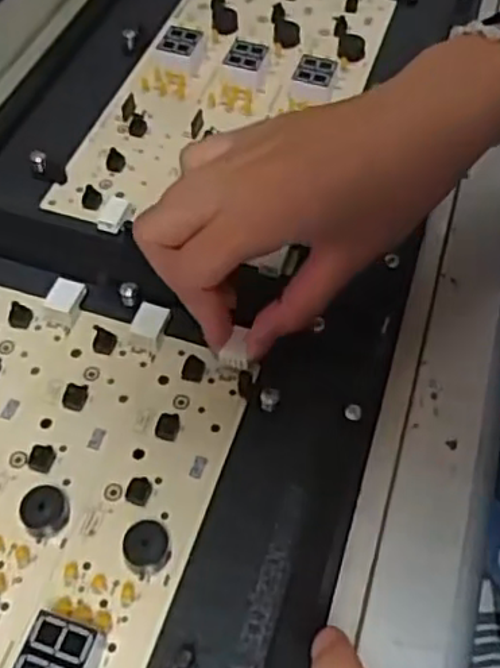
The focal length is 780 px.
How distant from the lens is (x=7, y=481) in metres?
0.312

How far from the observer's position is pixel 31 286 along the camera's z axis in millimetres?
360

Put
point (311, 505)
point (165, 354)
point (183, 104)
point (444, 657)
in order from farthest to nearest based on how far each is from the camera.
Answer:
1. point (183, 104)
2. point (165, 354)
3. point (311, 505)
4. point (444, 657)

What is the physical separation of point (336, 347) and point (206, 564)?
100 mm

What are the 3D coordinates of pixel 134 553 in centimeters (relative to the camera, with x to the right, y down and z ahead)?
(-4.1, 7.6, 28.9)

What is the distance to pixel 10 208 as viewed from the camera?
380 mm

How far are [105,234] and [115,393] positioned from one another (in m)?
0.084

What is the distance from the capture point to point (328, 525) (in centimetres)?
30.0

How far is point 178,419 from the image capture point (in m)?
0.325

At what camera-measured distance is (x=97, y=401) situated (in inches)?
13.00

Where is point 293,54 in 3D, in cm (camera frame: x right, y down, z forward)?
(2.6, -17.1, 45.7)

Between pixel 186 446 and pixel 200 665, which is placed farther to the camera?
pixel 186 446

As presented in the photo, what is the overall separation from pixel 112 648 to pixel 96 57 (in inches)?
12.71

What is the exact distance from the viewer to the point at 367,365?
0.328 meters

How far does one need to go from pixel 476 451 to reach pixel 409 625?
0.071 meters

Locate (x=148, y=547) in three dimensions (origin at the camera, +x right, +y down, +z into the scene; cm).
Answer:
(-3.6, 7.5, 29.1)

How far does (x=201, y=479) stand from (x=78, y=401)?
0.202 ft

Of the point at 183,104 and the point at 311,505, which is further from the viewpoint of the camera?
the point at 183,104

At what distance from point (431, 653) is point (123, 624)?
105mm

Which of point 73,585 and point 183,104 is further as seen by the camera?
point 183,104

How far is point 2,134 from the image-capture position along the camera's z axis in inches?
15.98

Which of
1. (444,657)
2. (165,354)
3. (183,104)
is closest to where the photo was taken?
(444,657)

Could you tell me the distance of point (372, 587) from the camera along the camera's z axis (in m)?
0.282
